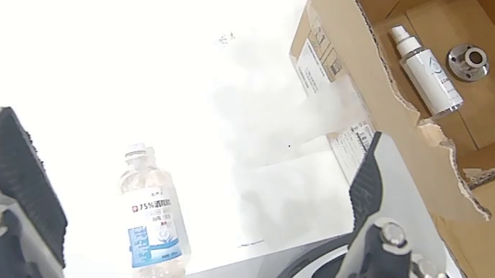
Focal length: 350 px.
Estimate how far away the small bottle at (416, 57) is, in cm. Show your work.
Physical size ≈ 13.4 cm
Edge pixels: (397, 26), (450, 112)
Size in pixels = sqrt((450 - 397)^2 + (112 - 26)^2) = 101 px
Depth = focal length * physical size / size in pixels = 350 * 13.4 / 101 = 46.4 cm
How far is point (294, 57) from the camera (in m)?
0.48
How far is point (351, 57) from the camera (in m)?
0.28
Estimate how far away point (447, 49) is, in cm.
47.9
